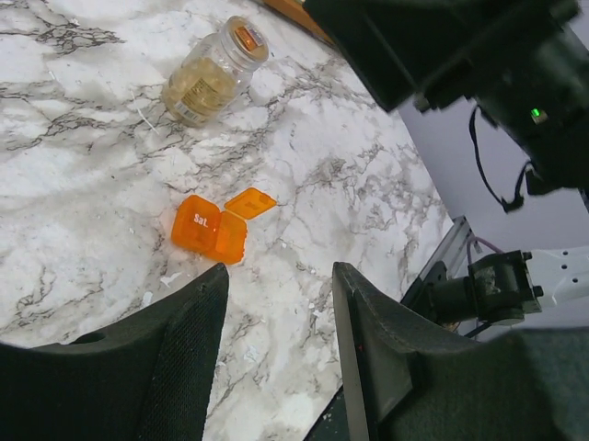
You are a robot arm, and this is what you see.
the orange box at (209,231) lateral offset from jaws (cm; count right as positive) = -6.0
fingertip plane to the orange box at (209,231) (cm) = 9.4
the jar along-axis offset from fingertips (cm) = 18.8
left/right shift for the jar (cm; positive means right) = -5.5
